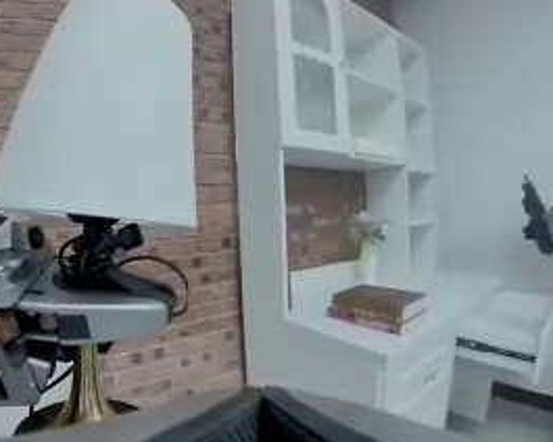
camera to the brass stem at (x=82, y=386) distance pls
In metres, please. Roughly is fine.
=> It's roughly 0.20 metres from the lens.
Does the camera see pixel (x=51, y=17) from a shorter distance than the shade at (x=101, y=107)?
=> Nope.
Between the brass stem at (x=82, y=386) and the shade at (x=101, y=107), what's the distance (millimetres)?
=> ~205 millimetres
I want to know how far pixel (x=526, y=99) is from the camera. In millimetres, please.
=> Its depth is about 1379 millimetres.
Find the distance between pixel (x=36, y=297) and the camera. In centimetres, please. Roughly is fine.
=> It's roughly 17 centimetres from the lens.
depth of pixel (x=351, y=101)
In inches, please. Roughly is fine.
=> Depth: 53 inches.
